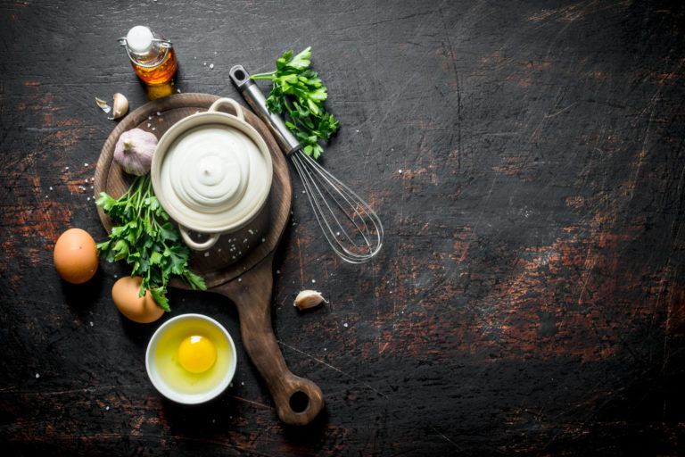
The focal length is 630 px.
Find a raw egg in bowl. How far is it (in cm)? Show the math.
Location: (191, 359)
Opposite edges: (152, 381), (230, 336)
Size in pixels = sqrt((230 - 152)^2 + (381 - 336)^2) = 90 px
Actual size: about 9.5 cm
Depth = focal length * actual size / size in pixels = 630 * 9.5 / 90 = 66.5 cm
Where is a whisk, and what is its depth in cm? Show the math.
Location: (321, 186)
Opposite edges: (234, 67), (373, 256)
Size in pixels = sqrt((373 - 234)^2 + (256 - 67)^2) = 235 px
Actual size: about 25.7 cm
Depth = focal length * actual size / size in pixels = 630 * 25.7 / 235 = 68.9 cm
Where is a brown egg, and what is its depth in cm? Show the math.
Location: (75, 256)
Opposite edges: (73, 228), (78, 283)
Size in pixels = sqrt((78 - 73)^2 + (283 - 228)^2) = 55 px
Actual size: about 5.6 cm
Depth = focal length * actual size / size in pixels = 630 * 5.6 / 55 = 64.1 cm
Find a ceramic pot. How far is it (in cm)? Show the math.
Location: (212, 173)
Opposite edges: (200, 250), (223, 98)
Size in pixels = sqrt((223 - 200)^2 + (250 - 98)^2) = 154 px
Actual size: about 14.7 cm
Depth = focal length * actual size / size in pixels = 630 * 14.7 / 154 = 60.1 cm
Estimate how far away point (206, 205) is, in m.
0.599
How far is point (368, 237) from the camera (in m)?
0.692
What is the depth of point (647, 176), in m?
0.709
